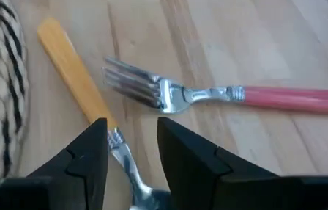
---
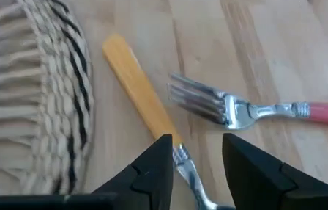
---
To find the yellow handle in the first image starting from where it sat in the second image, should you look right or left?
left
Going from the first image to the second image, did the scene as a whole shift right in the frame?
yes
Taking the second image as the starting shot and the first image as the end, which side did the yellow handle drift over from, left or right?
right
